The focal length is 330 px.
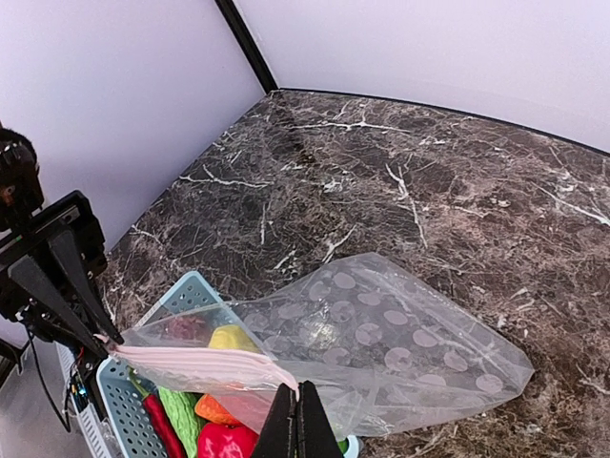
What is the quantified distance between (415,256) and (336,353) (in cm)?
15.2

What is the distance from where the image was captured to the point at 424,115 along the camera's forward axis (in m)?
0.54

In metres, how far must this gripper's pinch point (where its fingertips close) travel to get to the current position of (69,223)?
0.20

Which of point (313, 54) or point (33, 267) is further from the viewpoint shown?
point (313, 54)

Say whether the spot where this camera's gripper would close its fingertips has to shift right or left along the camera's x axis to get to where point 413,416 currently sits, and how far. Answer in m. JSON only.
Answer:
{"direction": "right", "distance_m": 0.111}

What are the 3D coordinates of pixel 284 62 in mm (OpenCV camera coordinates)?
(-30, -431, 769)

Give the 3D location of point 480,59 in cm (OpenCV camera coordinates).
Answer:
(30.0, -27.6, 42.2)

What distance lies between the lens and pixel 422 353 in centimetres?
30.2

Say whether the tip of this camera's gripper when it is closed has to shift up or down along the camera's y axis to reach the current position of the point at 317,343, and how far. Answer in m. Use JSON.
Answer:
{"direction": "down", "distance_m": 0.076}

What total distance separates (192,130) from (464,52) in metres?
0.64

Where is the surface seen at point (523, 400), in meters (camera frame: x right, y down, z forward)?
(0.221, 0.166, 0.234)

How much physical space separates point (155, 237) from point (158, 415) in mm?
372

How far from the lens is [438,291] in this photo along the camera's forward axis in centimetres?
34.4

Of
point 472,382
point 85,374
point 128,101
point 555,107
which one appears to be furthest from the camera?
point 128,101

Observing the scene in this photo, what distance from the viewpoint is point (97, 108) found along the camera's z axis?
590 mm

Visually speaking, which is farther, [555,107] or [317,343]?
[555,107]

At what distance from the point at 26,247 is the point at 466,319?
39.5cm

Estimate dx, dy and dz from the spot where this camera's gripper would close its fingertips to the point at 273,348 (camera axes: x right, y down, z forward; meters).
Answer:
(-0.027, 0.087, 0.270)

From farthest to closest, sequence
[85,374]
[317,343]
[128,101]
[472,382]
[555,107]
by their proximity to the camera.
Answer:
[128,101] → [85,374] → [555,107] → [317,343] → [472,382]

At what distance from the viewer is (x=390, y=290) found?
0.37m

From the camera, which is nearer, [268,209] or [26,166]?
[26,166]

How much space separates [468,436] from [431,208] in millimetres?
287

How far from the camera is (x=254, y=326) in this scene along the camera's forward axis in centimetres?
39.6

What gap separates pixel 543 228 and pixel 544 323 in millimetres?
126

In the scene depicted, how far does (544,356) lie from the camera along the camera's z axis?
248mm

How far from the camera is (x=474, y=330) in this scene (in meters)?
0.30

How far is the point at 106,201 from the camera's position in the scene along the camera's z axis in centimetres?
67.4
